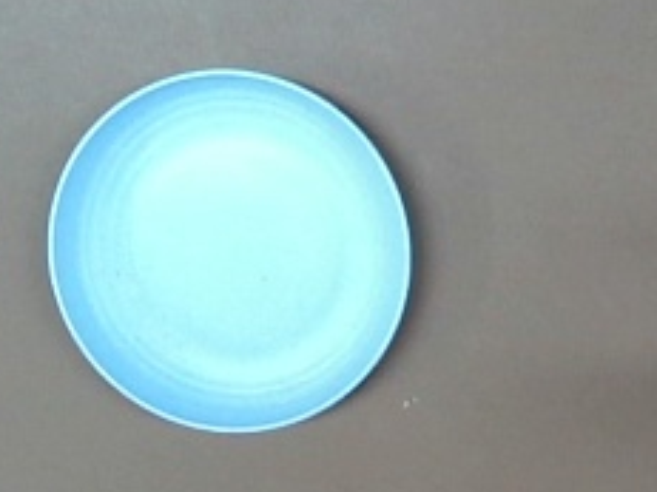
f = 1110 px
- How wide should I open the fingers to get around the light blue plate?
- 0.198 meters.
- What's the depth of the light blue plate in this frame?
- 0.616 meters.
